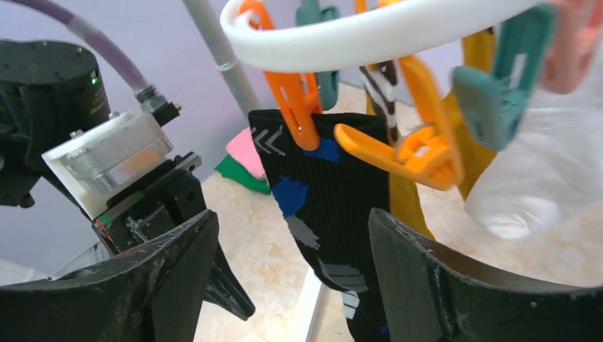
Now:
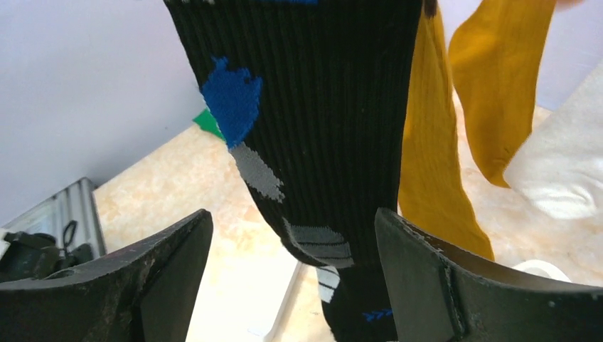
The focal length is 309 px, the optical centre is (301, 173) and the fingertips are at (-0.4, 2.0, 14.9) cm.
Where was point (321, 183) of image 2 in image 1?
[343, 238]
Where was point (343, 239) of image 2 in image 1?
[359, 272]
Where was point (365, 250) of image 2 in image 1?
[374, 278]
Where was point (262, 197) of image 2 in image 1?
[304, 246]
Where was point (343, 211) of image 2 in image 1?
[358, 255]
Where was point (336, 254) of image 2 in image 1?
[355, 282]
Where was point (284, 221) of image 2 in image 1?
[318, 261]
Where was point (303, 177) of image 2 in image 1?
[331, 235]
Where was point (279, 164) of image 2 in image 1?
[316, 227]
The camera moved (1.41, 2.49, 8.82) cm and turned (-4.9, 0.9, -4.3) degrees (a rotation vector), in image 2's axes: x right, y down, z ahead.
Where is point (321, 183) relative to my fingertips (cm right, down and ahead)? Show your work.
Same point in image 1: (343, 238)
Lens distortion: small
Without the rotation = (343, 238) rotated by (4.9, -0.9, 4.3) degrees = (334, 213)
Parallax in y = 213 - 183 = 30 px
Pixels from centre = 213 - 173 = 40 px
Depth = (focal length * move down - pixels from centre * move ahead) / parallax = (309 * 2.49 - 40 * 8.82) / 30 = (769.41 - 352.8) / 30 = 416.61 / 30 = 13.9 cm
Right of the camera = (x - centre x) * depth / focal length = (321 - 301) * 13.9 / 309 = 0.9 cm
Down from the camera = (y - centre y) * depth / focal length = (183 - 173) * 13.9 / 309 = 0.4 cm
Offset = (right, down, depth) - fingertips = (0.9, 0.4, 13.9) - (-0.4, 2.0, 14.9) = (1.3, -1.6, -1.0) cm
If I closed now, would that point be between the fingertips? maybe
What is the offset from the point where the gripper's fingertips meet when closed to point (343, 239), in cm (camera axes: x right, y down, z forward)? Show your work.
Same point in image 1: (359, 272)
Lens distortion: small
Without the rotation = (359, 272) rotated by (4.9, -0.9, 4.3) degrees = (346, 247)
Parallax in y = 247 - 239 = 8 px, too small to triangulate
Depth ~ 16.3 cm
Right of the camera = (x - centre x) * depth / focal length = (343 - 301) * 16.3 / 309 = 2.2 cm
Down from the camera = (y - centre y) * depth / focal length = (239 - 173) * 16.3 / 309 = 3.5 cm
Offset = (right, down, depth) - fingertips = (2.2, 3.5, 16.3) - (-0.4, 2.0, 14.9) = (2.6, 1.5, 1.4) cm
If I closed now, would that point be between the fingertips? no
